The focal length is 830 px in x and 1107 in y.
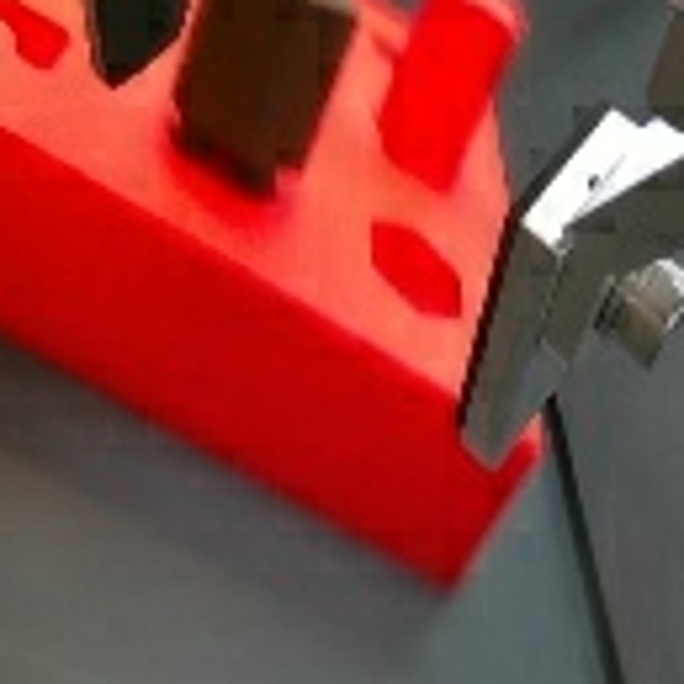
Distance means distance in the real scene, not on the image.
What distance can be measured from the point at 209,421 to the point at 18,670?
0.266ft

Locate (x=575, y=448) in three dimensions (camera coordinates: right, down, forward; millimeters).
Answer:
(90, 31, 333)

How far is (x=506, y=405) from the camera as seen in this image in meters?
0.117

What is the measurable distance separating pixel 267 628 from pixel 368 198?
0.115m

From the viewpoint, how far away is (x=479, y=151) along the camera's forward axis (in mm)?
356

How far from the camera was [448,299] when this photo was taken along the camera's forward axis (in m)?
0.278

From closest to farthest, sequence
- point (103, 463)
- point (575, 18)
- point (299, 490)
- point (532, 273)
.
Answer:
point (532, 273) → point (103, 463) → point (299, 490) → point (575, 18)

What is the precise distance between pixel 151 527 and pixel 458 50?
0.162 metres

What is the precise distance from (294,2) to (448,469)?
106mm

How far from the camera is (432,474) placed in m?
0.244

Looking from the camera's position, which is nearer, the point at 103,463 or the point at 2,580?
the point at 2,580

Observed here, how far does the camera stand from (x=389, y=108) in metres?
0.312

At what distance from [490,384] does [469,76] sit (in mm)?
192

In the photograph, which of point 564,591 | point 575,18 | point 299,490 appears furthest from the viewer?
point 575,18

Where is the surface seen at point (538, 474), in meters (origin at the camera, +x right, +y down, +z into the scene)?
(0.075, 0.038, 0.326)

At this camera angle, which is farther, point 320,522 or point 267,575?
point 320,522

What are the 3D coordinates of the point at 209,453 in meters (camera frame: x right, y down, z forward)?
(-0.040, 0.025, 0.247)

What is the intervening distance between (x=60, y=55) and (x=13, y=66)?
0.031 m

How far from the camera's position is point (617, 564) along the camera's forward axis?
0.291m

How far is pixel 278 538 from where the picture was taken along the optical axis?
24.1cm

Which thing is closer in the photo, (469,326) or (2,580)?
(2,580)

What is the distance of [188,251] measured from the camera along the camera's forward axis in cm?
21.9

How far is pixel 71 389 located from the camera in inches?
9.30
